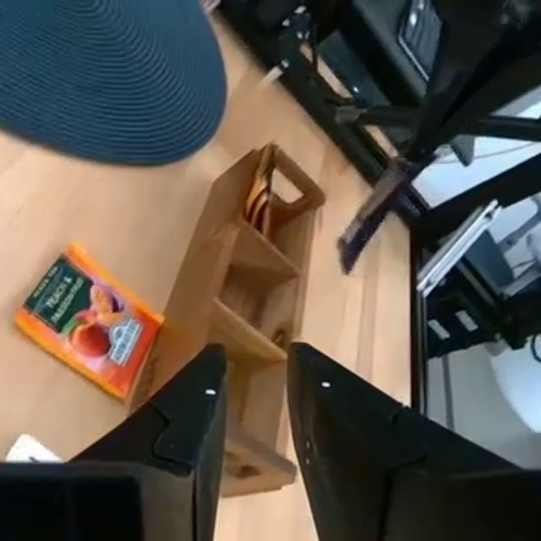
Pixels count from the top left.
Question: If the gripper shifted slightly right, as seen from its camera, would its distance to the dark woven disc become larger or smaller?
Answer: larger

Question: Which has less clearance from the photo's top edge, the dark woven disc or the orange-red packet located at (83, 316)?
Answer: the dark woven disc

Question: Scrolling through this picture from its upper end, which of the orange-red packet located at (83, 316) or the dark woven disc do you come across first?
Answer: the dark woven disc

